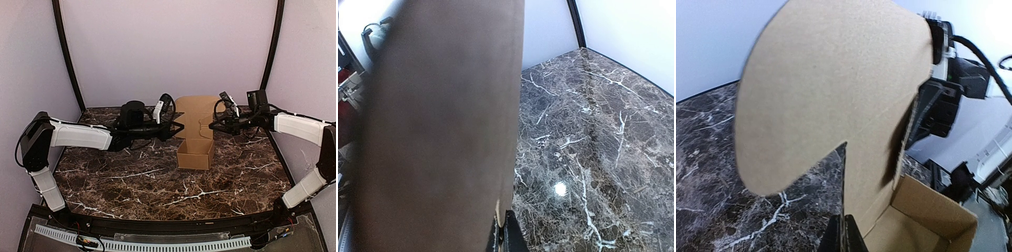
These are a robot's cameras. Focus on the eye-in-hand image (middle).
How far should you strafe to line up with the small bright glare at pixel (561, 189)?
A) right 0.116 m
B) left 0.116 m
A)
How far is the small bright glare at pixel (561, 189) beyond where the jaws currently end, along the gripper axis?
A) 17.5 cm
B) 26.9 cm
A)
